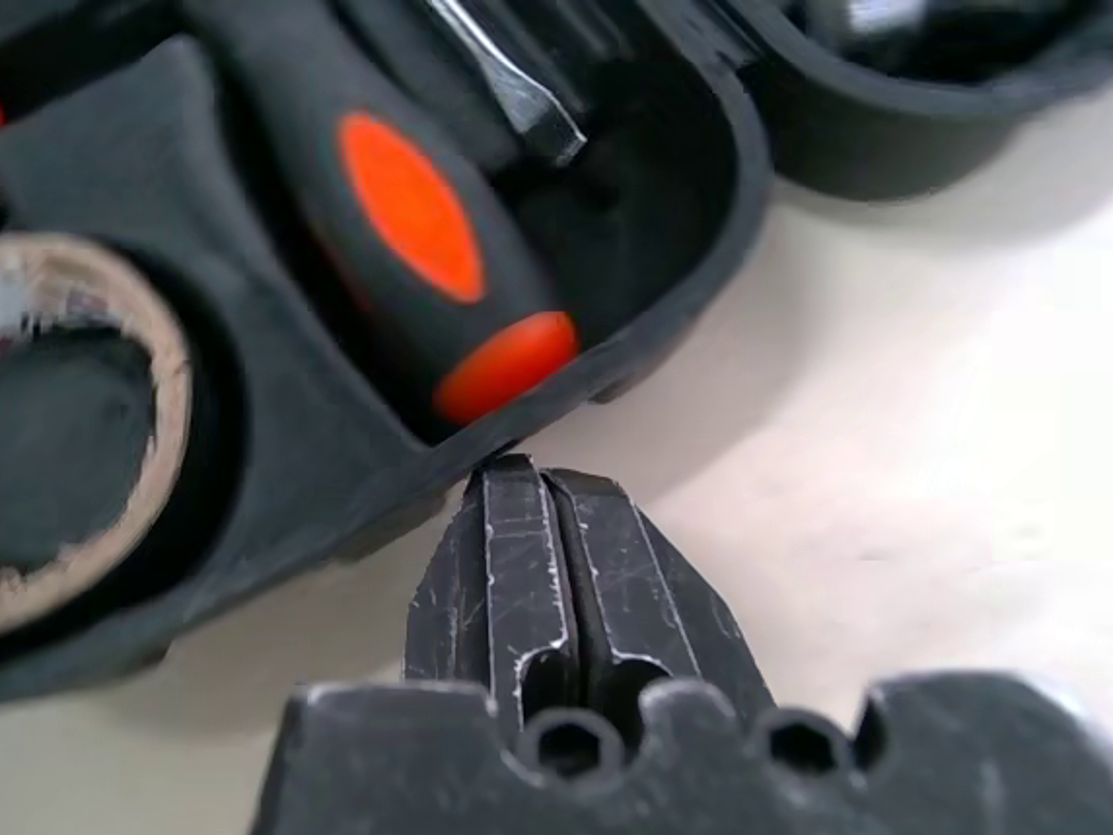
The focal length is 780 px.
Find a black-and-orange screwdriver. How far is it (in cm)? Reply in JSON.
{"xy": [419, 234], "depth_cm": 10.8}
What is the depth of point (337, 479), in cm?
10.2
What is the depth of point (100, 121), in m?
0.117
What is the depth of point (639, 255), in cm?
12.0
